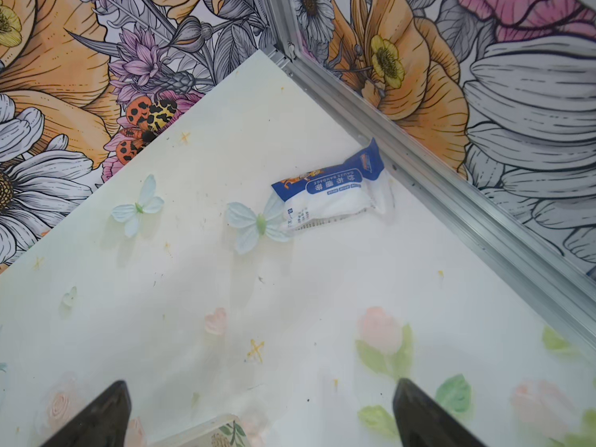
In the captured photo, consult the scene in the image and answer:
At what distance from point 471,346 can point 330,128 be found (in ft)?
0.97

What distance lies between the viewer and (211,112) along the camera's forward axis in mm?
484

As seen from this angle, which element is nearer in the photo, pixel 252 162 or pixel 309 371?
pixel 309 371

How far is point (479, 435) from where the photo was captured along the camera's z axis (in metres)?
0.25

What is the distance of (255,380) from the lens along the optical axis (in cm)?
30.1

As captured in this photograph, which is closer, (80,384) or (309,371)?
(309,371)

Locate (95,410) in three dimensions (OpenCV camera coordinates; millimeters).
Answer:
(-59, 51, 67)

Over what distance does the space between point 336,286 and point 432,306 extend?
9.7 cm

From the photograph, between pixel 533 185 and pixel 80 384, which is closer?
pixel 533 185

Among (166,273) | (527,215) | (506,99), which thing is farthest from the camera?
(166,273)

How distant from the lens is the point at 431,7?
27.7cm

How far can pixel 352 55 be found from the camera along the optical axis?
0.42 meters

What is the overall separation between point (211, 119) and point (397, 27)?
12.11 inches

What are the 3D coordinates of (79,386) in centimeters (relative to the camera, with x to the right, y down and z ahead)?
(-32.7, 22.8, 34.6)

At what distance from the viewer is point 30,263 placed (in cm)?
46.6

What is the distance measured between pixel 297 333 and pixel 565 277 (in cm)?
27.3

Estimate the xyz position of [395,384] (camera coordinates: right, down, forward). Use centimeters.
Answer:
(9.5, 15.0, 27.4)

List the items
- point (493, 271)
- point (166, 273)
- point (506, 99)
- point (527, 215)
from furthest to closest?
point (166, 273)
point (527, 215)
point (493, 271)
point (506, 99)

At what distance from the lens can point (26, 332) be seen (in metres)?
0.41

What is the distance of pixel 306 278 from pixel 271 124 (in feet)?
0.80

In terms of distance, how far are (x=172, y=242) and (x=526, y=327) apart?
43.2 cm

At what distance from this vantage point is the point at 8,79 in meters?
0.32

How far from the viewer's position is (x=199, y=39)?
1.486ft
